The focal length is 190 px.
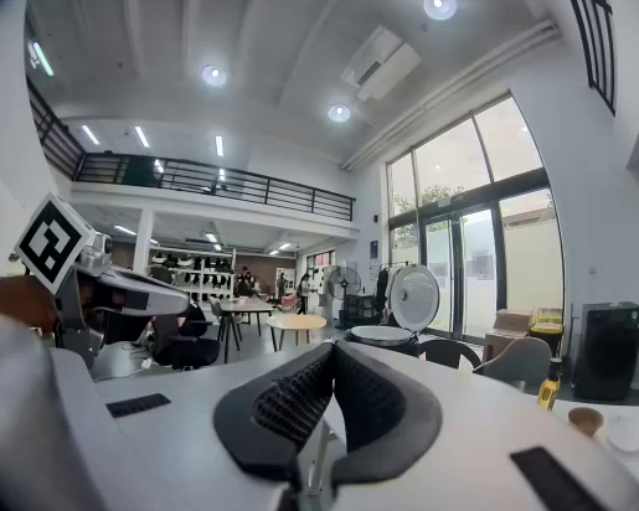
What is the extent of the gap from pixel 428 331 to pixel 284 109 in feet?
25.532

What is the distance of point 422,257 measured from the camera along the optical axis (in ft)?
14.286

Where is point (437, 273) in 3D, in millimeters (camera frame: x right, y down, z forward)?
(2752, 432, 3952)

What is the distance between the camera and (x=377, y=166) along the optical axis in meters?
5.810

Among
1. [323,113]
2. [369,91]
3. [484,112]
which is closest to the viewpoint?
[484,112]

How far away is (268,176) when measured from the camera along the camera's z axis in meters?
5.827

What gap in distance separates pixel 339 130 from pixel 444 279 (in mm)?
5868

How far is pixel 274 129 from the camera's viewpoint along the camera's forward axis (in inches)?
231.20

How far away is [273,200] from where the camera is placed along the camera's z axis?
5.950m

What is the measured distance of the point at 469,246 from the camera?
3263mm

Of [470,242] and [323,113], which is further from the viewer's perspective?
[323,113]

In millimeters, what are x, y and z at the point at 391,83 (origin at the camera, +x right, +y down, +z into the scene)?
(1668, -4180, 3428)

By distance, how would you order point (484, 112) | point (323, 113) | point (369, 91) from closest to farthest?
1. point (484, 112)
2. point (369, 91)
3. point (323, 113)

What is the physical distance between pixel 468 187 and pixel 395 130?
8.834 feet

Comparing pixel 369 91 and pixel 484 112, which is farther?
pixel 369 91

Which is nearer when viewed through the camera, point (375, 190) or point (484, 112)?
point (484, 112)

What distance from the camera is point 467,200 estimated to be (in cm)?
327.8

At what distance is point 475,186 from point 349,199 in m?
4.339

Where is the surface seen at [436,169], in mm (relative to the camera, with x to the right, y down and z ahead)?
(2977, -2236, 4100)

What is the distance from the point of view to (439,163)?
3997 millimetres

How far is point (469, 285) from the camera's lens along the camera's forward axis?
3.190 metres

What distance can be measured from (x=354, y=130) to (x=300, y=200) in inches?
123.58

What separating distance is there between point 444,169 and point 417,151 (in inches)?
49.57
